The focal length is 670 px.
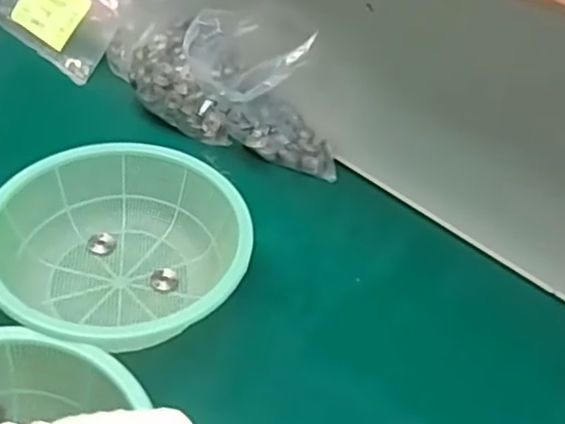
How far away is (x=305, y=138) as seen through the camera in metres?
0.648

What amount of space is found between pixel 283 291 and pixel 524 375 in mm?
187

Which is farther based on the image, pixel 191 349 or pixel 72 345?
pixel 191 349

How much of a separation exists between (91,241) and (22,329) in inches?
5.50

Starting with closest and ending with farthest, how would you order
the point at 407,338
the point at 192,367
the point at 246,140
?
the point at 192,367, the point at 407,338, the point at 246,140

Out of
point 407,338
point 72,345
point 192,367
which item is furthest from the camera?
point 407,338

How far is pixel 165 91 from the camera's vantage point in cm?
63.1

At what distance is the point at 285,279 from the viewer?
54.9 cm

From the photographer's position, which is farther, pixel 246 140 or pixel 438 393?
pixel 246 140

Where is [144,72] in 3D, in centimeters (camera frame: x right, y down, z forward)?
(-13.2, -13.3, 62.9)

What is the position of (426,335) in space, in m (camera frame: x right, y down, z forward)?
(0.109, 0.093, 0.526)

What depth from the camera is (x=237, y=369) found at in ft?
1.586

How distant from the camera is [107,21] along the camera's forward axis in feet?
2.301

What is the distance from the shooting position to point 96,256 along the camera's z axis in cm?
54.0

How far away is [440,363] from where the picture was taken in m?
0.511

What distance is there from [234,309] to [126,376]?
0.130 m

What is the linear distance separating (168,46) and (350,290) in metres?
0.292

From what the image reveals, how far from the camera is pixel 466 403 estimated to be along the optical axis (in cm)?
49.0

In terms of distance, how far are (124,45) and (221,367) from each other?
0.380m

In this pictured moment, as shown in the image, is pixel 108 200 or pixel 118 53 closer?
pixel 108 200

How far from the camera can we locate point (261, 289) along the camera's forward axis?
539 millimetres

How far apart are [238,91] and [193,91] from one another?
4.01 inches

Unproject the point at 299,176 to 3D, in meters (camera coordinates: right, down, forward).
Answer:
(0.016, -0.034, 0.640)
